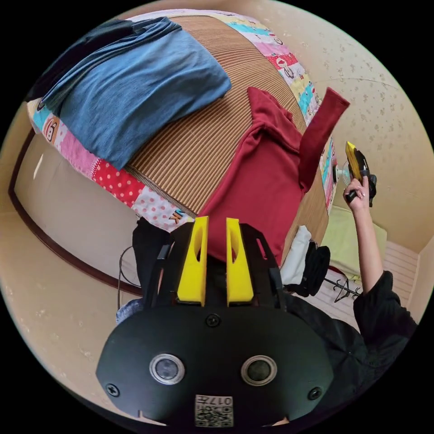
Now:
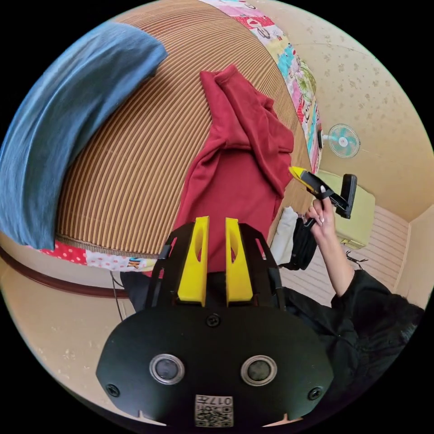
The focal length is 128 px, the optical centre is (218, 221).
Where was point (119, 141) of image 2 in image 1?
[198, 129]
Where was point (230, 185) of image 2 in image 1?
[259, 184]
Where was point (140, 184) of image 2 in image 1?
[204, 159]
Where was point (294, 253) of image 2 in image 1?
[305, 276]
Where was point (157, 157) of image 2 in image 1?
[217, 147]
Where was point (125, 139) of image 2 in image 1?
[201, 129]
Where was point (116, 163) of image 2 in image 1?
[193, 140]
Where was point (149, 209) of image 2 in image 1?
[205, 177]
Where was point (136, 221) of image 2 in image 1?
[193, 181]
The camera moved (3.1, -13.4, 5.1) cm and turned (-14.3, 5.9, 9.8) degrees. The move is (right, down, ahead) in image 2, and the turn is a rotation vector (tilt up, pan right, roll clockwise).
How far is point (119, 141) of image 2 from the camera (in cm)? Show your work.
Same point in image 1: (198, 129)
Lens distortion: too large to triangulate
Estimated depth ≈ 12.2 cm
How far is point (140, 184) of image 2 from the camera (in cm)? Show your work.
Same point in image 1: (204, 159)
Lens distortion: too large to triangulate
Estimated depth ≈ 16.5 cm
